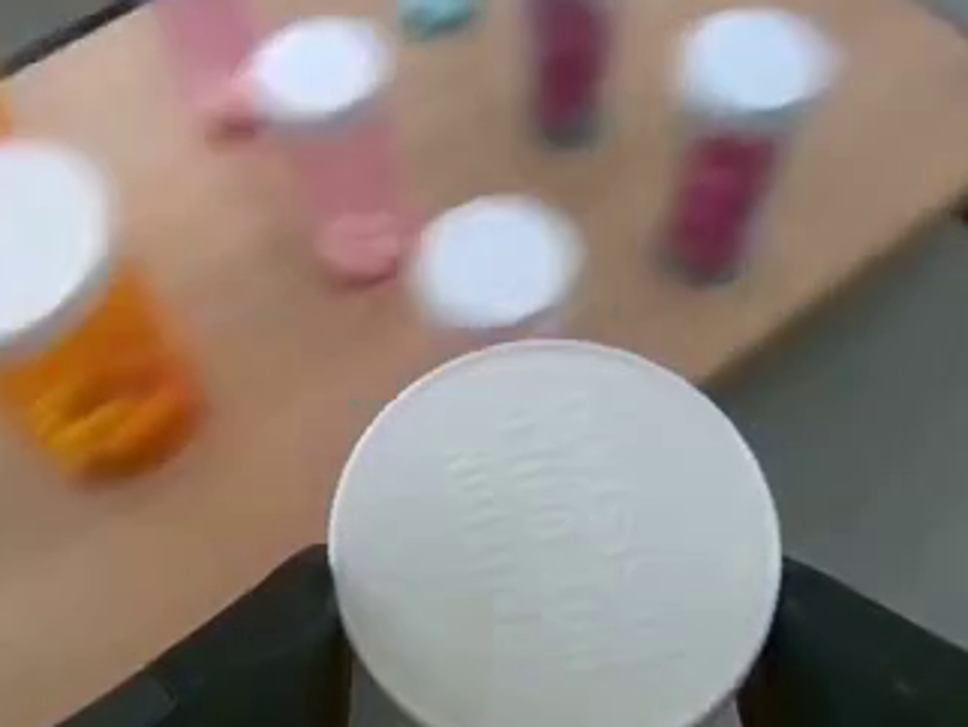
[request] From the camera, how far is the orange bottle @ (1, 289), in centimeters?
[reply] 16.6
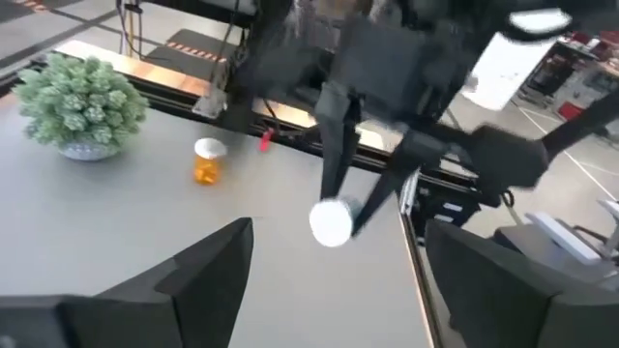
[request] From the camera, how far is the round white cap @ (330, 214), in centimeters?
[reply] 19.2
